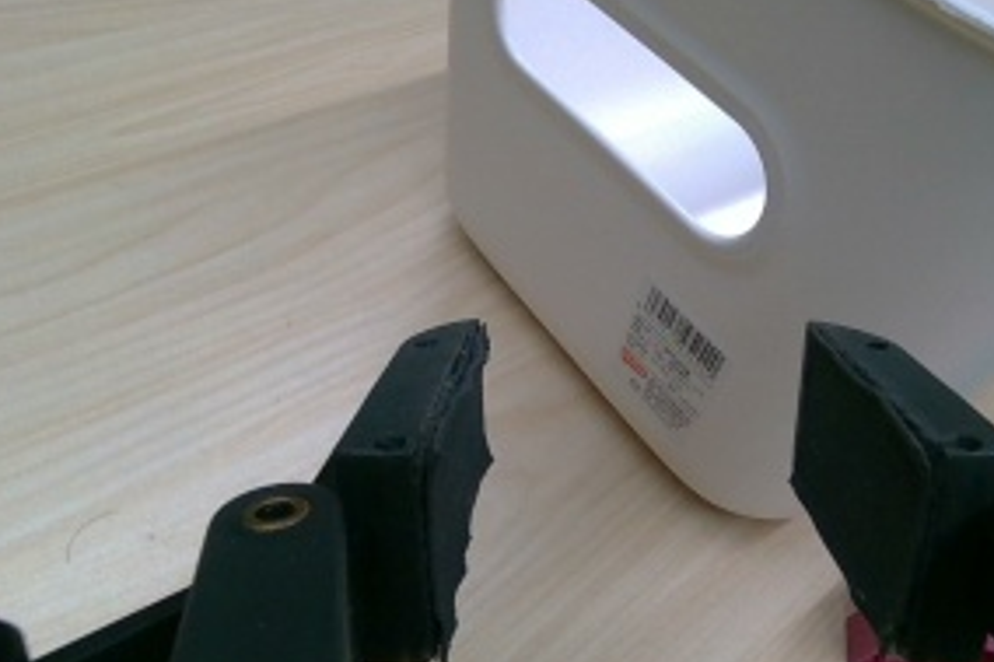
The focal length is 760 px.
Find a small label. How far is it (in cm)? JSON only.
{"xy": [670, 355], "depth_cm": 17.9}
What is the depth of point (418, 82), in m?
0.310
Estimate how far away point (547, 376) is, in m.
0.232
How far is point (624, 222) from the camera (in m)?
0.171
